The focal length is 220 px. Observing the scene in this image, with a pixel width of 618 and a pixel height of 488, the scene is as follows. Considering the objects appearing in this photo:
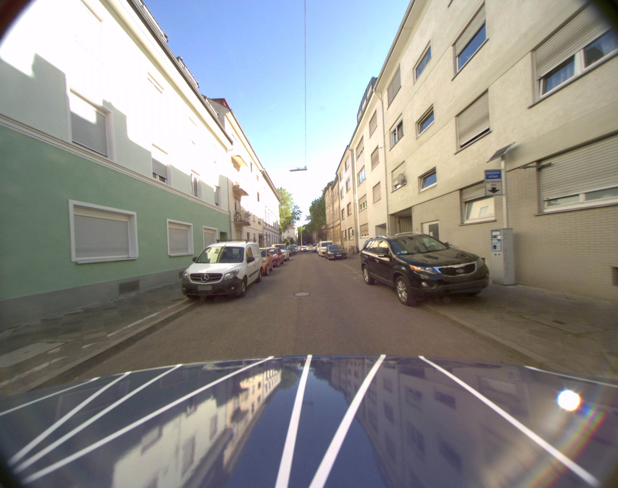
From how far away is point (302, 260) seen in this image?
22.4 metres

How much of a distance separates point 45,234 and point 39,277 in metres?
1.01

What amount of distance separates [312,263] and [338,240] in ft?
74.1

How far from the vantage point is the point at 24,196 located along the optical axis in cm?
474

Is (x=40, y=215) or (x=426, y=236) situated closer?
(x=40, y=215)

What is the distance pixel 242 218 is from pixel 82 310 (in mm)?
15809

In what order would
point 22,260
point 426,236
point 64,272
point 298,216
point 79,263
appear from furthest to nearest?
point 298,216
point 426,236
point 79,263
point 64,272
point 22,260

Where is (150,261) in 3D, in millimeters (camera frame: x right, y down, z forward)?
(-6243, 602, 8466)

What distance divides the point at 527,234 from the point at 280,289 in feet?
24.9

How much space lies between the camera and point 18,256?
15.1 ft

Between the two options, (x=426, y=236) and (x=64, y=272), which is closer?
(x=64, y=272)

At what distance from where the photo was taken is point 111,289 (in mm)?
6680

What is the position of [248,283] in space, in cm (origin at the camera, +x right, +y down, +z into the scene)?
(-214, 127, 749)

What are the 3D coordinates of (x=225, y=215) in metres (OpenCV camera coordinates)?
(-6.49, -2.38, 16.60)

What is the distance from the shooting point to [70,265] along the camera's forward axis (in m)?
5.61

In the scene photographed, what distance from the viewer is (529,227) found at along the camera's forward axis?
18.8 feet

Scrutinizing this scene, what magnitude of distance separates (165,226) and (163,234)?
0.36 m

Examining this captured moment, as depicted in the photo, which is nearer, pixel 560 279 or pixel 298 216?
pixel 560 279

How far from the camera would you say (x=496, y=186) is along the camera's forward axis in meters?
6.11

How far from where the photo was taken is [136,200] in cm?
788

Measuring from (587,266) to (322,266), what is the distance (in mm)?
12287

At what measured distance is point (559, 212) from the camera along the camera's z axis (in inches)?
204

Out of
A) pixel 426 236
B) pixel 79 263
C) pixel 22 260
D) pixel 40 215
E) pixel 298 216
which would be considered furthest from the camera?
pixel 298 216
